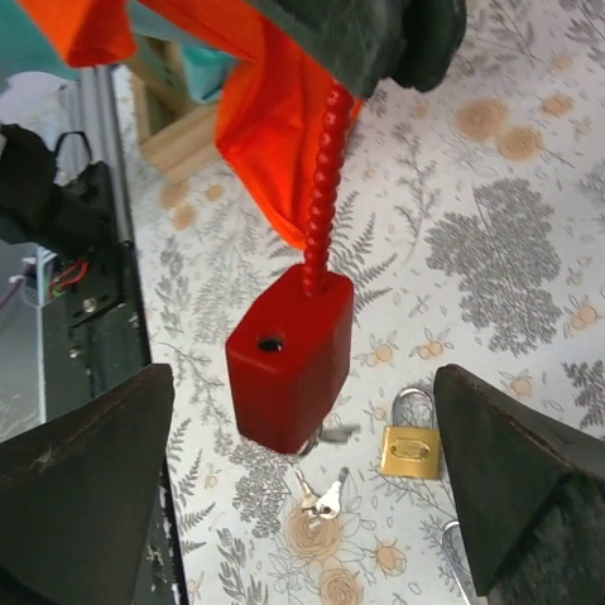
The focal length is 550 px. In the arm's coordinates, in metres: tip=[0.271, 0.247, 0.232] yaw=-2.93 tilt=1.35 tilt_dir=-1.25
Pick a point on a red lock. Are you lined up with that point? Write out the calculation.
Red lock: at (288, 342)
Going straight down, the gripper lands at: (472, 482)
Gap right in the image: about 0.015 m, ignoring height (the point only appears left of the landing spot because of the viewpoint)
Gap up in the image: about -0.006 m, ignoring height (the point only appears above the landing spot because of the viewpoint)
Image right, in the arm's axes = (cos(yaw), sin(yaw)) = (cos(-2.93), sin(-2.93)) = (-0.978, -0.210)
Image up, in the arm's axes = (-sin(yaw), cos(yaw)) = (0.210, -0.978)
Move = gap right * image right + gap up * image up = 0.015 * (-0.978, -0.210) + (-0.006) * (0.210, -0.978) = (-0.016, 0.003) m
Target = tip + move = (0.271, 0.247) + (-0.016, 0.003) = (0.255, 0.250) m
Distance to move = sqrt((-0.016)^2 + 0.003^2) = 0.016 m
Lined up (within 0.02 m)? 0.016 < 0.02, so yes
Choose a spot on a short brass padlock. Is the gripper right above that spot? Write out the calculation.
Short brass padlock: at (411, 441)
Going straight down, the gripper lands at: (472, 482)
Gap right in the image: about -0.033 m
Gap up in the image: about 0.026 m
Image right, in the arm's axes = (cos(yaw), sin(yaw)) = (cos(-2.93), sin(-2.93)) = (-0.978, -0.210)
Image up, in the arm's axes = (-sin(yaw), cos(yaw)) = (0.210, -0.978)
Move = gap right * image right + gap up * image up = -0.033 * (-0.978, -0.210) + 0.026 * (0.210, -0.978) = (0.038, -0.018) m
Target = tip + move = (0.271, 0.247) + (0.038, -0.018) = (0.309, 0.229) m
Distance to move = sqrt(0.038^2 + (-0.018)^2) = 0.042 m
Lined up (within 0.02 m)? 0.042 >= 0.02, so no
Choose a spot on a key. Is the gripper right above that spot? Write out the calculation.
Key: at (330, 504)
Going straight down, the gripper lands at: (472, 482)
Gap right in the image: about -0.096 m
Gap up in the image: about -0.008 m
Image right, in the arm's axes = (cos(yaw), sin(yaw)) = (cos(-2.93), sin(-2.93)) = (-0.978, -0.210)
Image up, in the arm's axes = (-sin(yaw), cos(yaw)) = (0.210, -0.978)
Move = gap right * image right + gap up * image up = -0.096 * (-0.978, -0.210) + (-0.008) * (0.210, -0.978) = (0.092, 0.028) m
Target = tip + move = (0.271, 0.247) + (0.092, 0.028) = (0.363, 0.275) m
Distance to move = sqrt(0.092^2 + 0.028^2) = 0.096 m
Lined up (within 0.02 m)? 0.096 >= 0.02, so no
